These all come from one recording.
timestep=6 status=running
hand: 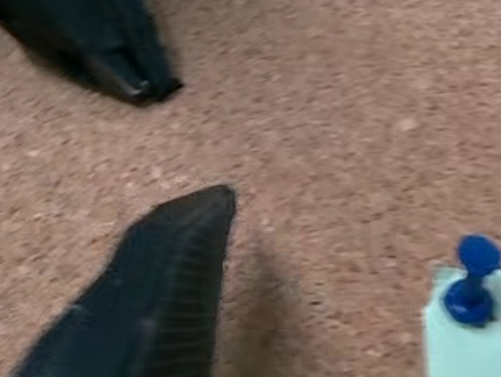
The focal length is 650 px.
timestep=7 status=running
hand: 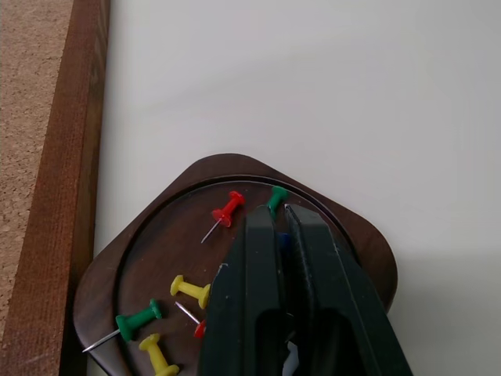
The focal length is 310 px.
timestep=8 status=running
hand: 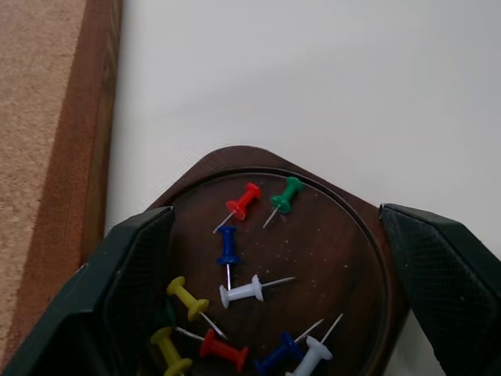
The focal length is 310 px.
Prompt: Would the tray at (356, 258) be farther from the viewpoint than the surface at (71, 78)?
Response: no

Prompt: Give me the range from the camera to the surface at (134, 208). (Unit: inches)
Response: 5.1

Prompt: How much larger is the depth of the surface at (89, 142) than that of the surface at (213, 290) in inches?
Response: 1.2

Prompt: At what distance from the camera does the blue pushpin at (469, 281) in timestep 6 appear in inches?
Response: 3.5

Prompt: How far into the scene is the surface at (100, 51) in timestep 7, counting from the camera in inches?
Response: 7.3

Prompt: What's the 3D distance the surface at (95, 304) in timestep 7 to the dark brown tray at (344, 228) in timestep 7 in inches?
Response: 3.6

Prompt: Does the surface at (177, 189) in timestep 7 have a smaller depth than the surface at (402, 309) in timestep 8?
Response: no

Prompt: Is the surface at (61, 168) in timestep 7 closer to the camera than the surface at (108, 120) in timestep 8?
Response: yes

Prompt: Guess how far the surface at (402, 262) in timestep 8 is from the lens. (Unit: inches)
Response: 3.5

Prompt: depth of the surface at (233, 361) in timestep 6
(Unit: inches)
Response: 4.0

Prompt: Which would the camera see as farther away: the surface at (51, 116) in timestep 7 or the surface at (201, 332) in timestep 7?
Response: surface at (51, 116) in timestep 7

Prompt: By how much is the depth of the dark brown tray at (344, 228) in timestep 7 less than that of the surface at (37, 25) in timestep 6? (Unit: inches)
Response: 1.0

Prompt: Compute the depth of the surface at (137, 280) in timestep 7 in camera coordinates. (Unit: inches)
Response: 4.3

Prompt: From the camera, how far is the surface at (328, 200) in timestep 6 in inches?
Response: 4.6

